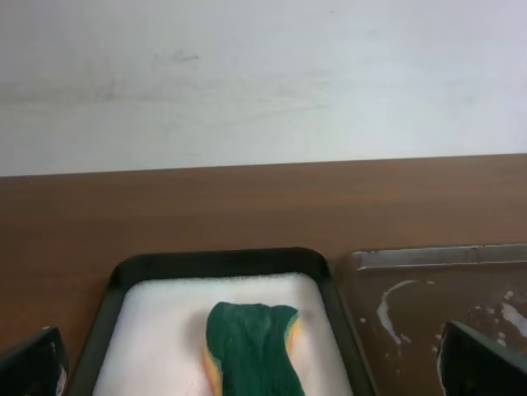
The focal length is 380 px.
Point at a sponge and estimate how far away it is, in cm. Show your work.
Location: (252, 331)
Edge pixels: (204, 361), (289, 361)
Size in pixels = 289 - 204 = 85 px
Physical size ≈ 6.0 cm
Distance = focal length × physical size / size in pixels = 380 × 6.0 / 85 = 26.8 cm
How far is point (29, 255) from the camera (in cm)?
41.9
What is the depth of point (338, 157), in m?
0.637
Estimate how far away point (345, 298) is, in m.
0.348
